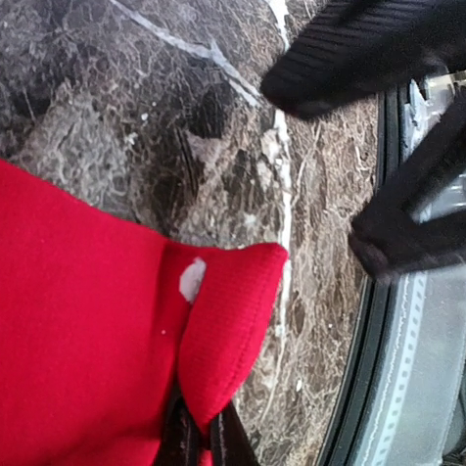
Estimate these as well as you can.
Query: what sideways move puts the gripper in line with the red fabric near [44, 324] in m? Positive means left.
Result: 0.035
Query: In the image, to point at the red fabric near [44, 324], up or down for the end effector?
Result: up
